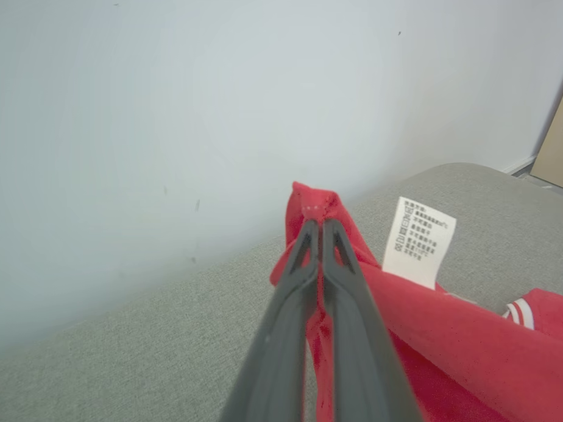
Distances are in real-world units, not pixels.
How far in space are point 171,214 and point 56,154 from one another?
146mm

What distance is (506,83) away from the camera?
2.344 ft

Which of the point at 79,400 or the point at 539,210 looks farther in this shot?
the point at 539,210

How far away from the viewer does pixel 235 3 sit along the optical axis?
358mm

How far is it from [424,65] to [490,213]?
1.061 ft

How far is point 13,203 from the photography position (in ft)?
1.125

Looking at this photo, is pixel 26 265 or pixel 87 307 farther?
pixel 87 307

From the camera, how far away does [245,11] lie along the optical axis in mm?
367

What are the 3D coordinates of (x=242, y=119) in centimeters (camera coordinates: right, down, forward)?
(-5.4, -12.9, 42.6)

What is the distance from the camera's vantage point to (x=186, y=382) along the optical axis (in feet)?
0.693

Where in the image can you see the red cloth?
[475, 366]

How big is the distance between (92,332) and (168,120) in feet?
0.814

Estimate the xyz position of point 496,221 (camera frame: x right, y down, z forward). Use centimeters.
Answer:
(30.4, 1.5, 38.1)

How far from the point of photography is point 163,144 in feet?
1.289

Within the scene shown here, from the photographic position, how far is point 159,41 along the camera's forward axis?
1.119 ft

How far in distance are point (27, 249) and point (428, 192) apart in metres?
0.555

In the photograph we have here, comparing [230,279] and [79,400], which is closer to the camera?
[79,400]

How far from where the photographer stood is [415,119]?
60.2 cm
